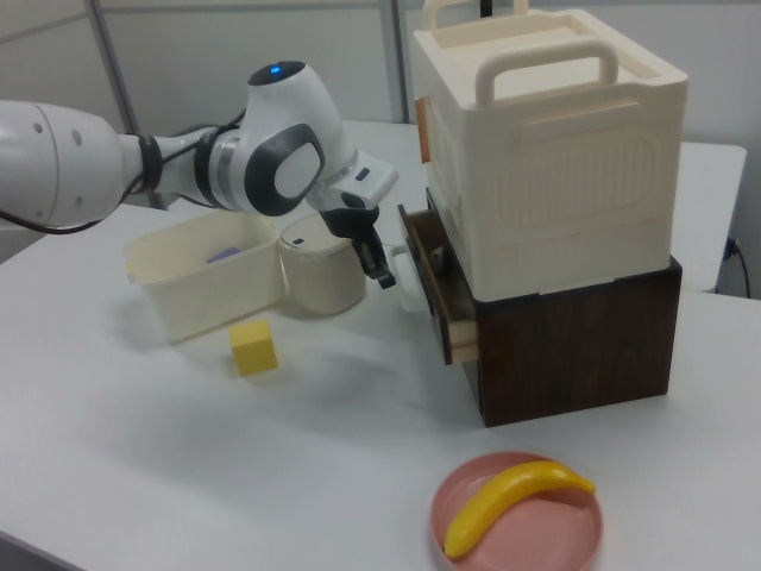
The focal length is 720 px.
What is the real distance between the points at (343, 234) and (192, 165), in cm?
21.4
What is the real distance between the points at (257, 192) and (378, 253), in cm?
25.7
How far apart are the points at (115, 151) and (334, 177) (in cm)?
29.3
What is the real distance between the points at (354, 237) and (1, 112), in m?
0.46
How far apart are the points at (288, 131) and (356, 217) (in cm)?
16.6
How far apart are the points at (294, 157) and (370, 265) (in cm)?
21.0
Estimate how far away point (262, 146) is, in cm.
78.0
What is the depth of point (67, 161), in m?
0.60
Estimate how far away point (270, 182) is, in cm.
78.0
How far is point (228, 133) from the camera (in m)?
0.82
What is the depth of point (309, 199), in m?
0.90
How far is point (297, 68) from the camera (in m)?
0.81
